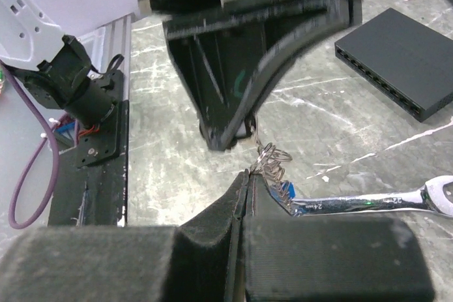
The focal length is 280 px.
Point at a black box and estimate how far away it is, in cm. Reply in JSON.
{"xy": [415, 64], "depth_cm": 34.1}
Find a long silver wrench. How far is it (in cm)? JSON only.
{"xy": [425, 200], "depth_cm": 27.7}
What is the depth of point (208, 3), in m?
0.140
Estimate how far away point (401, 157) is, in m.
0.311
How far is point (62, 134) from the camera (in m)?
0.480
